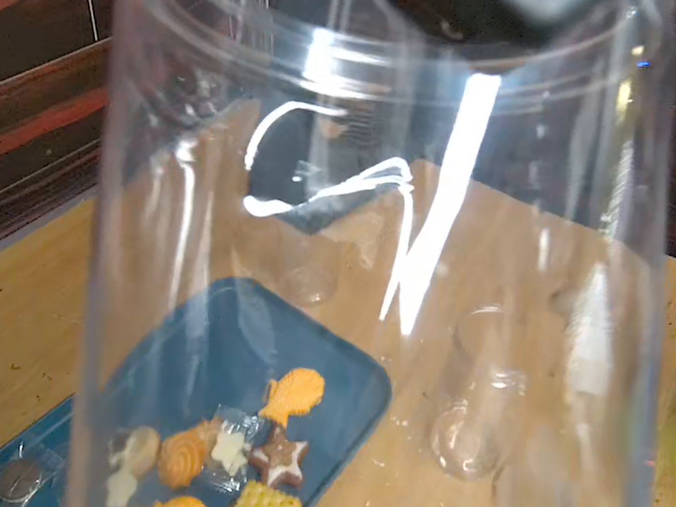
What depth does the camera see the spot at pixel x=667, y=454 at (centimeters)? It's 52.0cm away.
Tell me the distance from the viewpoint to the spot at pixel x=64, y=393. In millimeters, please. Roughly 516mm.
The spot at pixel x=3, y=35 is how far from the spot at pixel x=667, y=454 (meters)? Approximately 0.723m.
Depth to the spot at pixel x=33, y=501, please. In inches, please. I'd say 17.3in.
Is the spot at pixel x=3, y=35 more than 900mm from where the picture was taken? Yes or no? no
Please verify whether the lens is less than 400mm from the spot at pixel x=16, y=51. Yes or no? no
